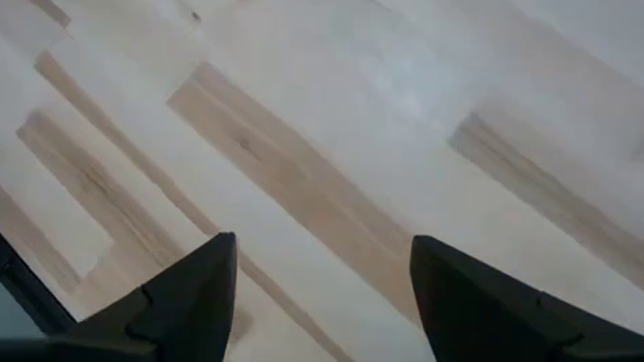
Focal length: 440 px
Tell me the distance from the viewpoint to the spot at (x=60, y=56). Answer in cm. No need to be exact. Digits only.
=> 29
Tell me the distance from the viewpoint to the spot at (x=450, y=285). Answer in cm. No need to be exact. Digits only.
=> 9
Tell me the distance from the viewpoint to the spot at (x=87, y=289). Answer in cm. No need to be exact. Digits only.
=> 27
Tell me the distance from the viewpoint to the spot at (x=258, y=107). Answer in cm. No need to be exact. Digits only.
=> 27
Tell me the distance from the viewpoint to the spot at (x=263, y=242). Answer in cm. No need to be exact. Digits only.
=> 26
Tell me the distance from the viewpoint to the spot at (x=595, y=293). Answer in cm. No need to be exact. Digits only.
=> 24
